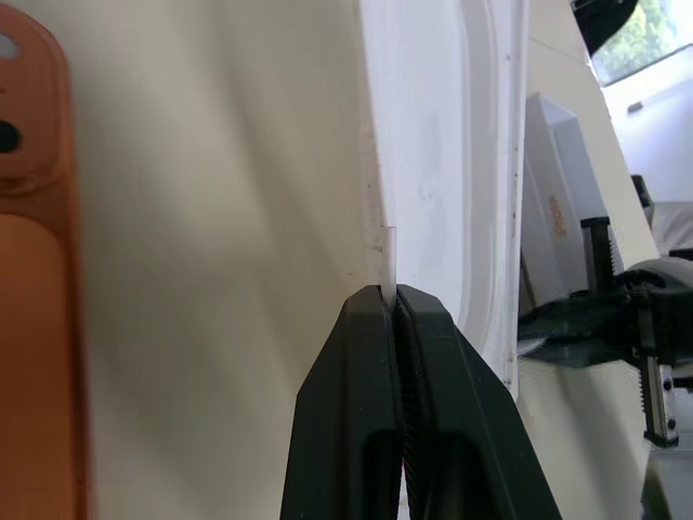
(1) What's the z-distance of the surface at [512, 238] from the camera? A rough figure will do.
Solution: 17 centimeters
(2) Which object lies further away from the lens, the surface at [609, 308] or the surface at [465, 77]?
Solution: the surface at [609, 308]
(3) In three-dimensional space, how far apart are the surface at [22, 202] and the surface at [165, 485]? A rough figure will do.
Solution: 8 centimeters
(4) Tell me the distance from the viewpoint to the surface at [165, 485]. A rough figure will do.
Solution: 10 centimeters
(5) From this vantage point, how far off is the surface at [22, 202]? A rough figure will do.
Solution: 10 centimeters
